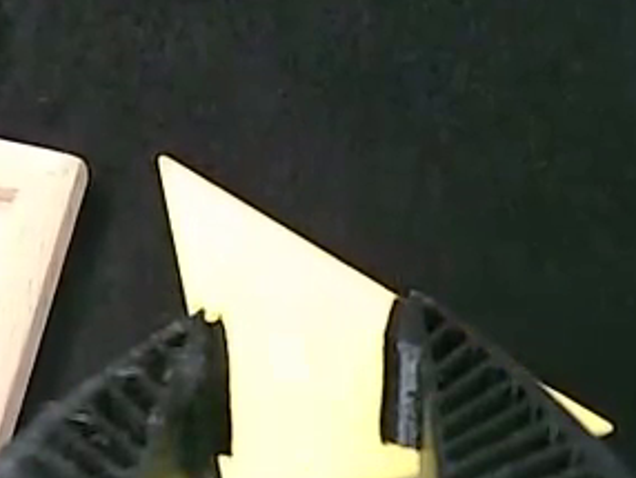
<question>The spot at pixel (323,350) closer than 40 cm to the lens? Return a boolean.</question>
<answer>true</answer>
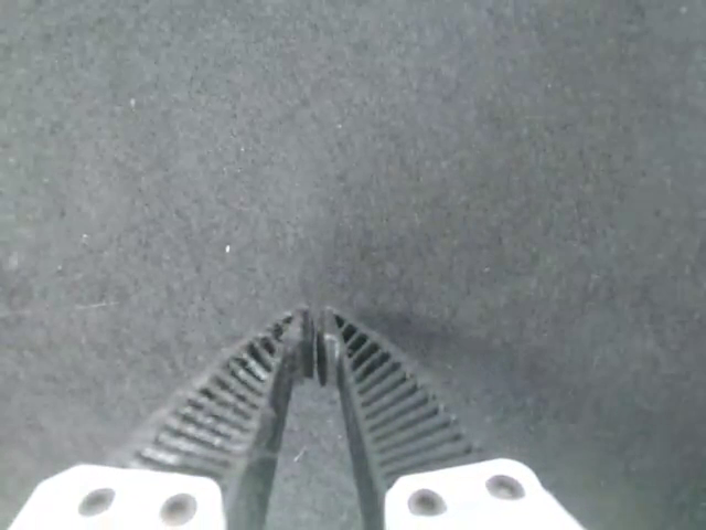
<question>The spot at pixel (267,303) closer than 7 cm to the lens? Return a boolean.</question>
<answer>false</answer>
